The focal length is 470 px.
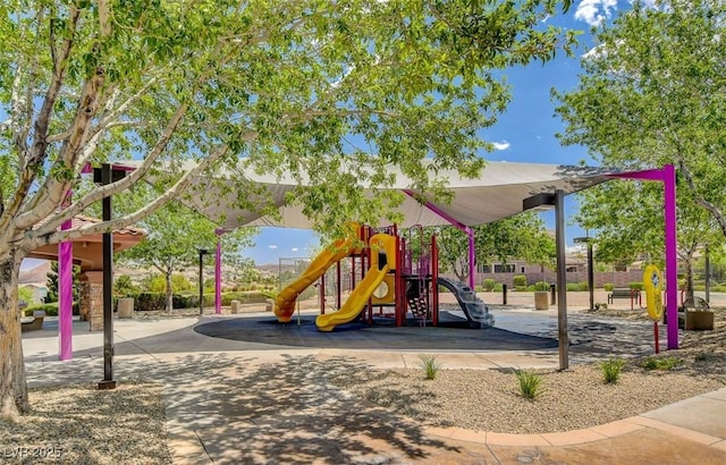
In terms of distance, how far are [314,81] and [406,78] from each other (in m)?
1.88

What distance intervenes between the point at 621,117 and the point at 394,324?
25.8ft

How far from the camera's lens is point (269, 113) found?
542 cm

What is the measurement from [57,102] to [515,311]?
16.1 m

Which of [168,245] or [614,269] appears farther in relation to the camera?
[614,269]

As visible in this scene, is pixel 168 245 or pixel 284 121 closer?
pixel 284 121

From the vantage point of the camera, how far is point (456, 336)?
11023mm

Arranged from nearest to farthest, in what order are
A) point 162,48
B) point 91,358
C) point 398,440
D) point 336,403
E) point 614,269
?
point 162,48 < point 398,440 < point 336,403 < point 91,358 < point 614,269

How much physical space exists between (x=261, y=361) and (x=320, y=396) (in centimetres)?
263

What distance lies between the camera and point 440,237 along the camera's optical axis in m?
25.3

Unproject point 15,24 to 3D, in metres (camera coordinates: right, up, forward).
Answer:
(-3.92, 2.35, 5.27)

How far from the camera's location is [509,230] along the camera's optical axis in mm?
22812

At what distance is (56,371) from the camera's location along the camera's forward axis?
7.29 meters

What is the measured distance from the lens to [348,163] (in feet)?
26.5

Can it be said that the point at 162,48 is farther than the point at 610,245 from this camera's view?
No

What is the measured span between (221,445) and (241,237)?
1775 cm

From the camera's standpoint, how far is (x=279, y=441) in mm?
4176

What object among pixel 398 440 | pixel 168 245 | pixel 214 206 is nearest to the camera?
pixel 398 440

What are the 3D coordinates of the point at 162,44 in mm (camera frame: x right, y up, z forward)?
(-1349, 1265, 3148)

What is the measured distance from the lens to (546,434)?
4242 millimetres

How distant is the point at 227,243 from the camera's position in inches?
826

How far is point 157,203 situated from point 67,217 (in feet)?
2.79

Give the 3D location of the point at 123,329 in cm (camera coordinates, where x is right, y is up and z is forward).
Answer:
(-641, -259, 1249)
